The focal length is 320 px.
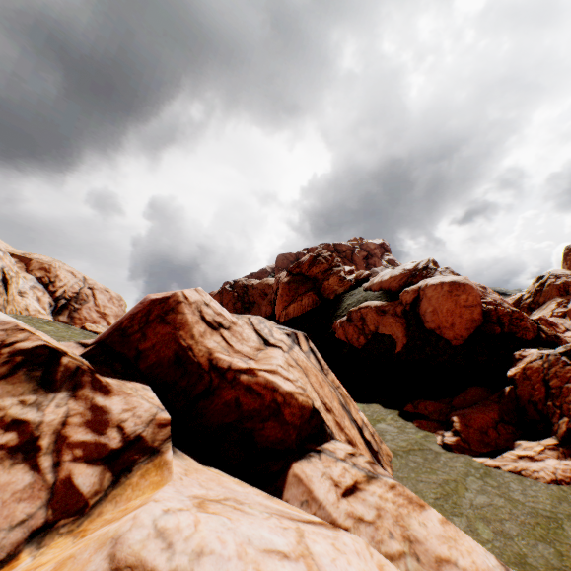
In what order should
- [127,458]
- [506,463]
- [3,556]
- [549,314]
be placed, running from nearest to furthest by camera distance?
[3,556], [127,458], [506,463], [549,314]

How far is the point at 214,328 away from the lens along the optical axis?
10.5 m

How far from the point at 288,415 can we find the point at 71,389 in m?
5.39

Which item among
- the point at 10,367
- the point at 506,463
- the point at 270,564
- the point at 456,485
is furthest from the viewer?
the point at 506,463

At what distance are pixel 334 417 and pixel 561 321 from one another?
3935 centimetres

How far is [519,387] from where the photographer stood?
18.8 meters

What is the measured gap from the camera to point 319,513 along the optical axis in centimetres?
706

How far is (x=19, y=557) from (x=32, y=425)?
2.13m

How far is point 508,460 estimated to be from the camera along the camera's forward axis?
49.0ft

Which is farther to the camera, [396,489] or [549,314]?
[549,314]

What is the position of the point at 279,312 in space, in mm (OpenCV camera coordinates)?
(-987, 4249, 48723)

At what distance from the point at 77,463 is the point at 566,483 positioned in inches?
707

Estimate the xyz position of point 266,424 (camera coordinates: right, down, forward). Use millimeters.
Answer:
(-528, 3845, 8644)

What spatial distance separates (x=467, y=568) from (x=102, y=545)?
278 inches

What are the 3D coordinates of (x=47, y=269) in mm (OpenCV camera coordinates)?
(-47924, -3003, 62225)

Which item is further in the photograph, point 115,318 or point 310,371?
point 115,318

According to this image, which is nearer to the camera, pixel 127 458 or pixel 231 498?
pixel 231 498

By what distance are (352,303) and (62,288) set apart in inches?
2378

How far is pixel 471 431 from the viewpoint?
1683 cm

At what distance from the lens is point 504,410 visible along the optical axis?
1825 cm

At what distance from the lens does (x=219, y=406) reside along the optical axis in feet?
28.6

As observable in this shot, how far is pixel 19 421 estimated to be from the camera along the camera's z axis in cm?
564

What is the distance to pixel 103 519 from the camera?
4.63 meters
